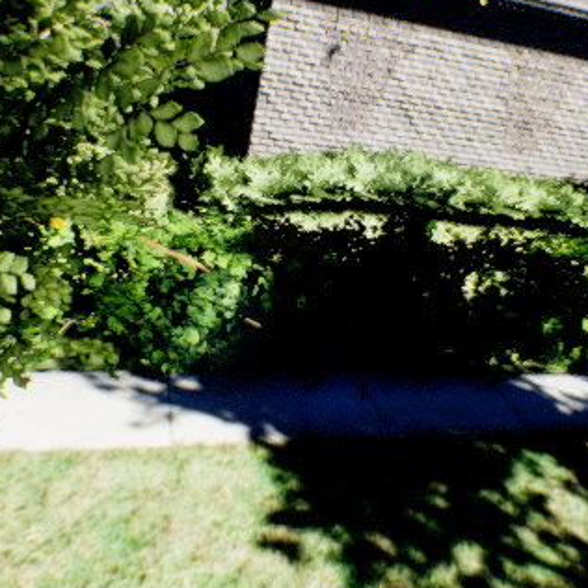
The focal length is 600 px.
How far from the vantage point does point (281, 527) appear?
5118mm

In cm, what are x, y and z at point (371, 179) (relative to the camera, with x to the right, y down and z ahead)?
(125, -188, 931)

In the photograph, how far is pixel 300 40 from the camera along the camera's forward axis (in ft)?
29.1

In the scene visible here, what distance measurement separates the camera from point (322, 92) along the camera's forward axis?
30.7 ft

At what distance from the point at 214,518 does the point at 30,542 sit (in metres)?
1.34

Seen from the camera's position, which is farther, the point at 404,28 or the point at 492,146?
the point at 492,146

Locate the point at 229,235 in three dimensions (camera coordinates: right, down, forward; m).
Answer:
(-0.64, -0.63, 6.06)

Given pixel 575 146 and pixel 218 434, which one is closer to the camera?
pixel 218 434

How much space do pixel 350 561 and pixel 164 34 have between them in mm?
4262

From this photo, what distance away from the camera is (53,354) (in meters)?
6.69

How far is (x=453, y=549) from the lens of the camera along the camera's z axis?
521 centimetres

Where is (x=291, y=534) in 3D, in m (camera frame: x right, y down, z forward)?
(0.00, 1.89, 5.07)

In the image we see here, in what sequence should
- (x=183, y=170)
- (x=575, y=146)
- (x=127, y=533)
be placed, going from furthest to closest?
(x=575, y=146)
(x=183, y=170)
(x=127, y=533)

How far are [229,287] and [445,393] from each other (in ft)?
9.77

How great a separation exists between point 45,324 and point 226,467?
301cm

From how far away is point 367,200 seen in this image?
9.21 meters

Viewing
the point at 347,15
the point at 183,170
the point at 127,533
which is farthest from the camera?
the point at 183,170

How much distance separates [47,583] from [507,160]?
9.60 meters

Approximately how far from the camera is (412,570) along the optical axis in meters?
4.96

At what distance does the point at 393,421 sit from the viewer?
21.7 ft

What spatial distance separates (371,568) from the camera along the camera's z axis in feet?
16.1

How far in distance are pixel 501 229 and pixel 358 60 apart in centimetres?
394
